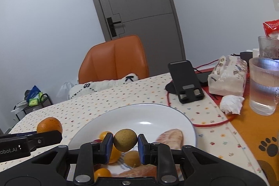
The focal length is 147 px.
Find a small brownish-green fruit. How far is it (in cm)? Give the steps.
Pixel: (125, 140)
Edge pixels: (114, 146), (135, 133)
Span in the image = sqrt((135 - 114)^2 + (146 - 133)^2) = 25 px
Real span ≈ 2.3 cm
Depth = focal length * real span / span in the image = 147 * 2.3 / 25 = 13.5 cm
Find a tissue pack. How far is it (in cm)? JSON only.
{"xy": [228, 76], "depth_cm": 25.8}
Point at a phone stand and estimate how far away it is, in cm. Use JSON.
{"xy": [187, 82], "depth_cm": 33.7}
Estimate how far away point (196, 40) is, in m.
1.207
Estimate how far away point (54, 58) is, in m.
1.669
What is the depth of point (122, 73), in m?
0.826
